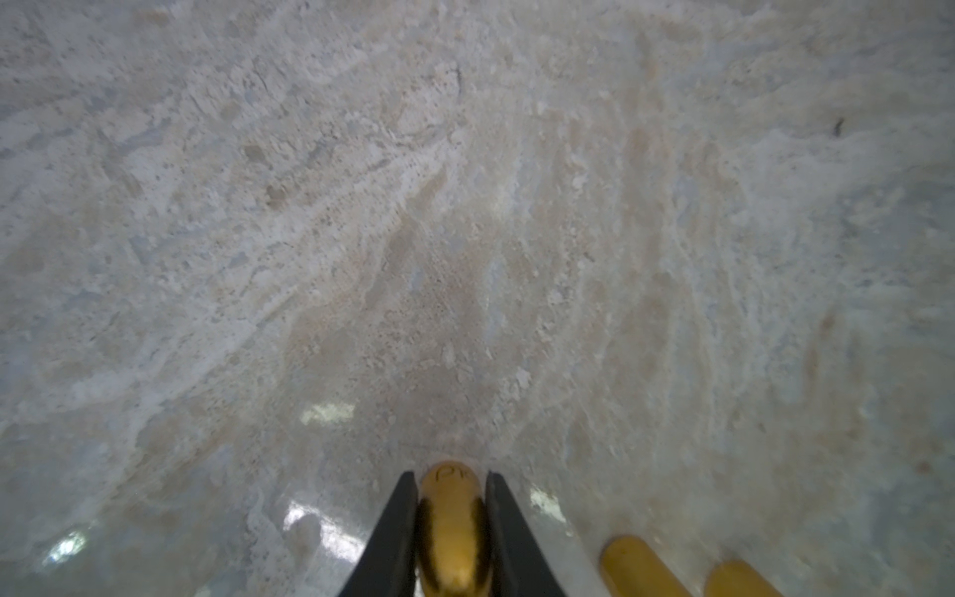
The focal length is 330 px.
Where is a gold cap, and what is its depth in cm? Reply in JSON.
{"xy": [449, 528], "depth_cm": 7.6}
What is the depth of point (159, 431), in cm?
9.9
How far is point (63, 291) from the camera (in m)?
0.097
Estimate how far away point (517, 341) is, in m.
0.105
